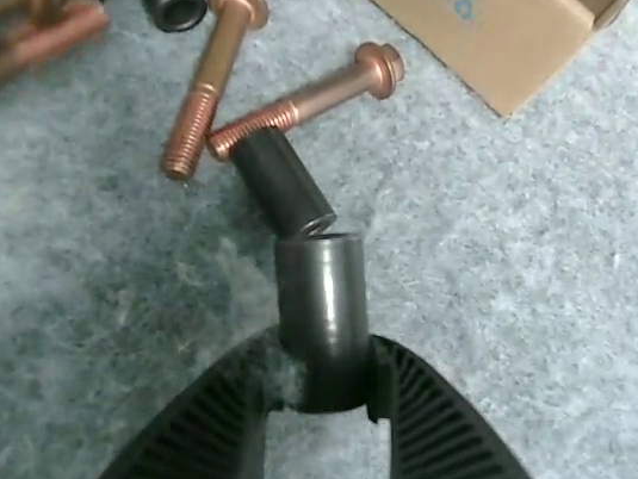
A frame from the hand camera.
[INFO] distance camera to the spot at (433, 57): 212 mm.
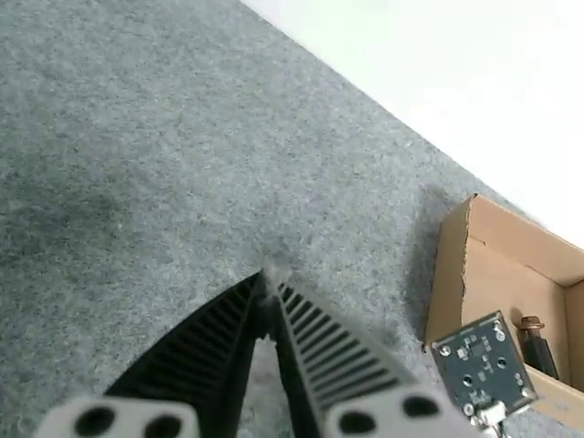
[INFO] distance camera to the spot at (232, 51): 442 mm.
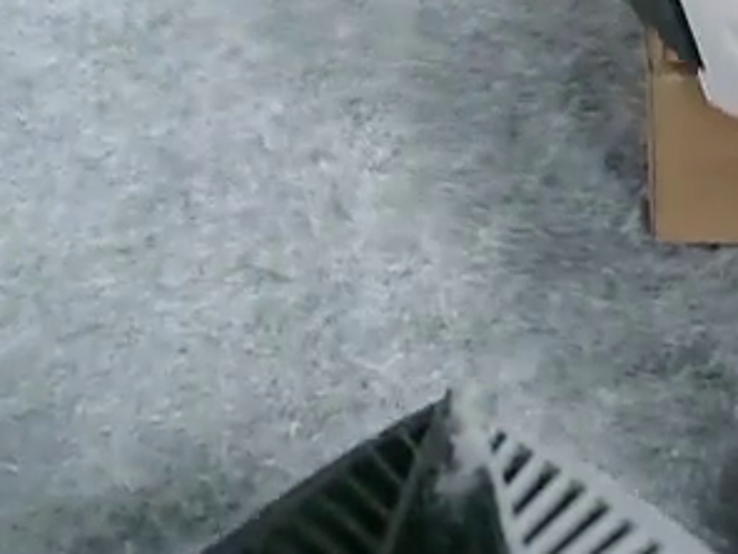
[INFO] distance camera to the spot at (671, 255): 238 mm.
